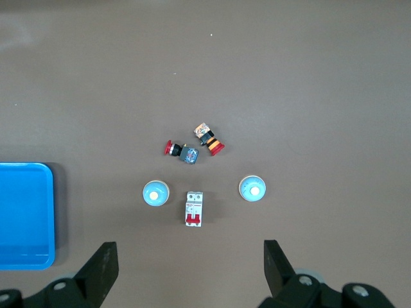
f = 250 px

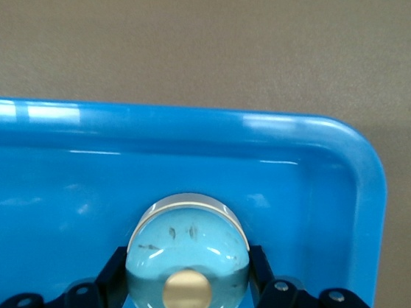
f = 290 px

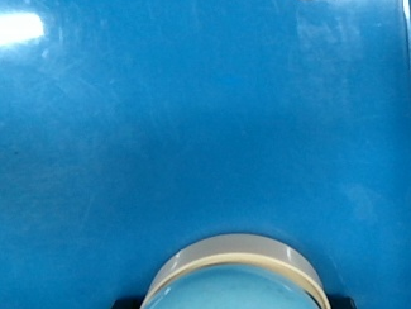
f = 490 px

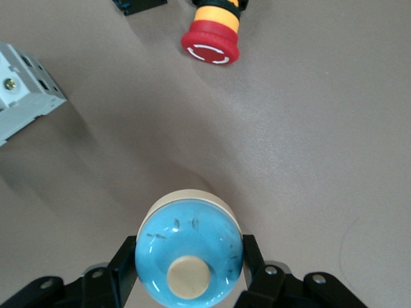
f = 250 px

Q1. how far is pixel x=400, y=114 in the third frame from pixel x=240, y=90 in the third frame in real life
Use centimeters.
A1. 4.7 centimeters

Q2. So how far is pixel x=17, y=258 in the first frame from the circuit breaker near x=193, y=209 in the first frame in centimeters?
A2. 47.7 centimeters

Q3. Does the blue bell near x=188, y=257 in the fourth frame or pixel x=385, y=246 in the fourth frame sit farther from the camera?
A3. Pixel x=385, y=246 in the fourth frame

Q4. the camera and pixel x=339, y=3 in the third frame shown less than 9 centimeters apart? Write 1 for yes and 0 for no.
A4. 0

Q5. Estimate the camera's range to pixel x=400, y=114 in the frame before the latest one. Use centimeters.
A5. 13.7 centimeters

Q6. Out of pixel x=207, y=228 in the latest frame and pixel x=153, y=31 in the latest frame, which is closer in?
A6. Pixel x=207, y=228 in the latest frame

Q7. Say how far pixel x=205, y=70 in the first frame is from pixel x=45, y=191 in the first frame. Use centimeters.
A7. 50.0 centimeters

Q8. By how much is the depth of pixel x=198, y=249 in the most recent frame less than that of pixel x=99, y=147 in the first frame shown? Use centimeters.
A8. 49.7 centimeters

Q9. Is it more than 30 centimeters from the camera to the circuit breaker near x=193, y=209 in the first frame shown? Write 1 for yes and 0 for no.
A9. 1

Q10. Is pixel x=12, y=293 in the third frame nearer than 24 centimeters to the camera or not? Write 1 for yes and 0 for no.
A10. 1

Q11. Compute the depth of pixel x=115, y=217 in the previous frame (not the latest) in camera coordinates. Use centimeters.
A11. 15.3 centimeters

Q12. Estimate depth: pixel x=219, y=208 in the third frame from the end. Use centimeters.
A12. 14.1 centimeters

